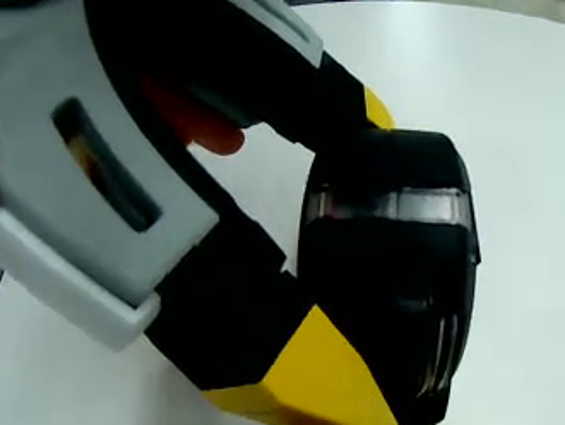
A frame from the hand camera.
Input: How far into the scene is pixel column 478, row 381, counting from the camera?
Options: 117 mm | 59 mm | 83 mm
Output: 117 mm
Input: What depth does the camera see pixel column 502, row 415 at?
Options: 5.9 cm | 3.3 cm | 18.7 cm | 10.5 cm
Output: 10.5 cm
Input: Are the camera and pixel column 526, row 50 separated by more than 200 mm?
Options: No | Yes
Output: Yes
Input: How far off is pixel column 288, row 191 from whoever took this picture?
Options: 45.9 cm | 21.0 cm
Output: 21.0 cm
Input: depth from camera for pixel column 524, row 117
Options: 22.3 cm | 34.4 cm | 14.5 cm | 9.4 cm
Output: 22.3 cm
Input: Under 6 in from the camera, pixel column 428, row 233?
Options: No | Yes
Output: Yes
